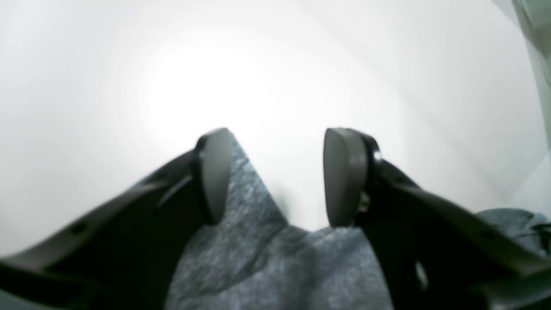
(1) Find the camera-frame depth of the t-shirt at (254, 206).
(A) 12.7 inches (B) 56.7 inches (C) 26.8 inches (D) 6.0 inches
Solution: (D) 6.0 inches
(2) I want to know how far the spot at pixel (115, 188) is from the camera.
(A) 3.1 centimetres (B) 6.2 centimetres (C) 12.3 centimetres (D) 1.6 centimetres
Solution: (C) 12.3 centimetres
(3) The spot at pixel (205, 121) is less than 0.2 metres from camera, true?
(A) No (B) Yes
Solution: (B) Yes
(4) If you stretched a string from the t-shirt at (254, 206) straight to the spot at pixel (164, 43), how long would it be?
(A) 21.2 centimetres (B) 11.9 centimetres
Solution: (B) 11.9 centimetres
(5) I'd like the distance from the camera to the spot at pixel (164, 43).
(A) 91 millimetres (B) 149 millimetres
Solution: (B) 149 millimetres
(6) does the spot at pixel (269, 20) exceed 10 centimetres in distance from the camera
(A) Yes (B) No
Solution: (A) Yes
